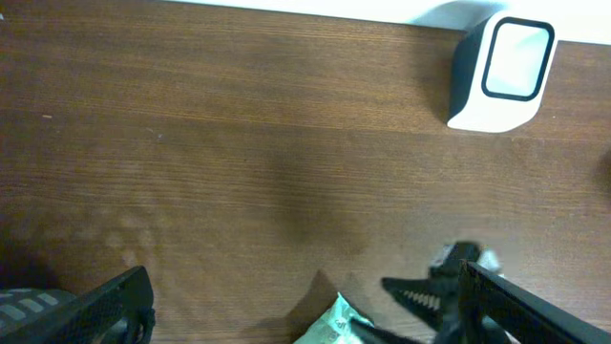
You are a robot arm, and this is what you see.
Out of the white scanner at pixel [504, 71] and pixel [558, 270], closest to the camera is the white scanner at pixel [504, 71].
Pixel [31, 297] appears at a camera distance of 29.8 centimetres.
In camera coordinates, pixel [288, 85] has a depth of 39.8 centimetres.
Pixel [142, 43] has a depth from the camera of 38.1 centimetres.
